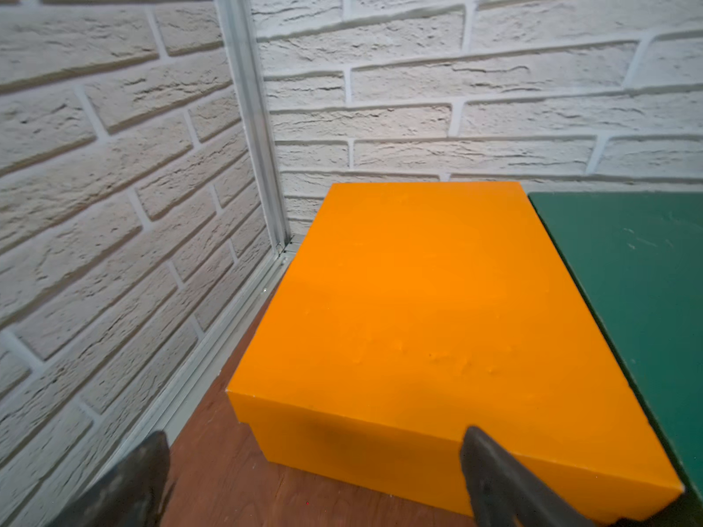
The range from the camera to point (354, 227) is 347mm.
From where the picture was taken, point (517, 217) is about 343mm away.
Comparing point (565, 497) and point (157, 359), the smaller distance from the camera belongs to point (565, 497).
Point (113, 276) sits 279mm from the camera.
